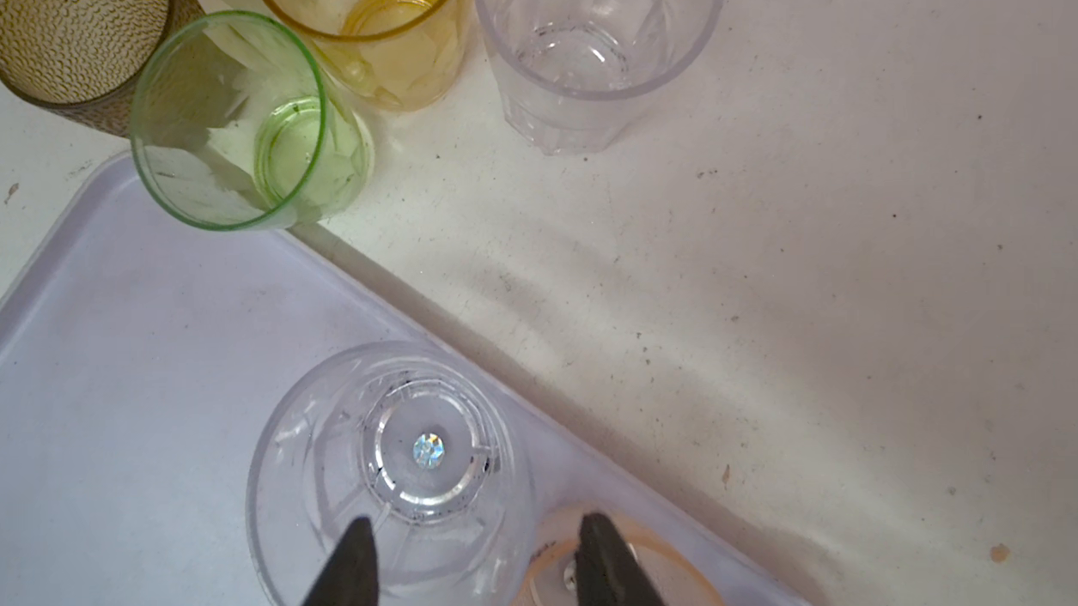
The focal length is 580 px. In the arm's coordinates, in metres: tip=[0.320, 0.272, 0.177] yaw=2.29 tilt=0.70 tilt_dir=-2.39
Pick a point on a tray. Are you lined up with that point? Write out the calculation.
Tray: pixel (34, 590)
Going straight down, the gripper lands at: (489, 438)
Error right in the image ≈ -0.196 m
Error up in the image ≈ -0.060 m
Image right, in the arm's axes = (cos(yaw), sin(yaw)) = (cos(2.29), sin(2.29)) = (-0.659, 0.752)
Image up, in the arm's axes = (-sin(yaw), cos(yaw)) = (-0.752, -0.659)
Move = error right * image right + error up * image up = -0.196 * (-0.659, 0.752) + (-0.060) * (-0.752, -0.659) = (0.174, -0.108) m
New position = tip + move = (0.320, 0.272) + (0.174, -0.108) = (0.494, 0.164) m
Distance to move = sqrt(0.174^2 + (-0.108)^2) = 0.205 m
Lined up (within 0.02 m)? 0.205 >= 0.02, so no
